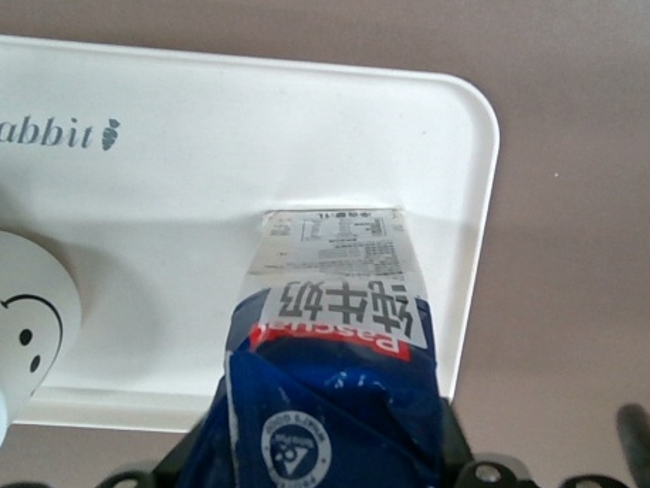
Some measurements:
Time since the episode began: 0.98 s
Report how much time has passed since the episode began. 0.98 s have passed since the episode began.
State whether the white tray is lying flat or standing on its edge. Lying flat
So which is further, the surface at (622,90) or the blue-and-pale milk carton near (331,376)? The surface at (622,90).
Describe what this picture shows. A blue and white Pascual milk carton is at the gripper over a white tray, with a white smiley-face object at the left edge, all on a brownish surface.
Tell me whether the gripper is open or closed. The gripper appears to be closed around the carton.
